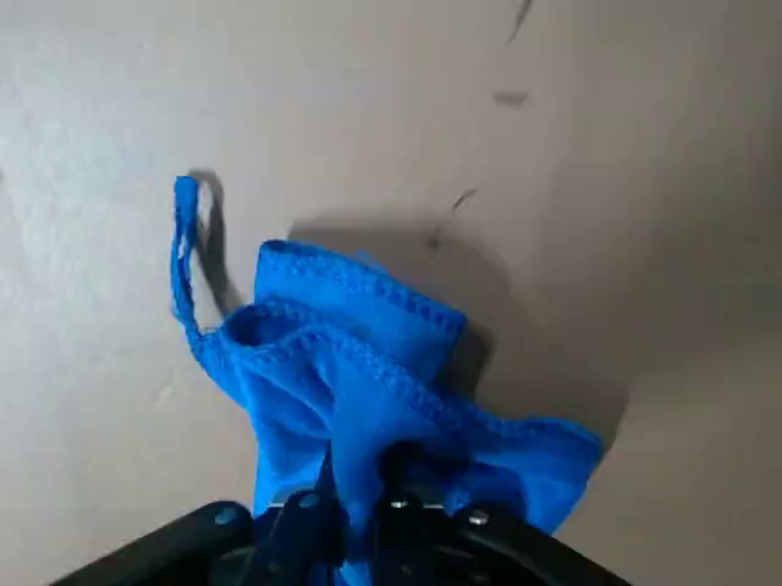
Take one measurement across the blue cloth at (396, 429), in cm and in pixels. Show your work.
Physical size ≈ 13.3 cm
Edges: (184, 325), (567, 514)
Size in the image = √((567 - 184)² + (514 - 325)²) = 427 px
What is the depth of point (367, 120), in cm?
12.1
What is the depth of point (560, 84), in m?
0.12
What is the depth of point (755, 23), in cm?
10.9
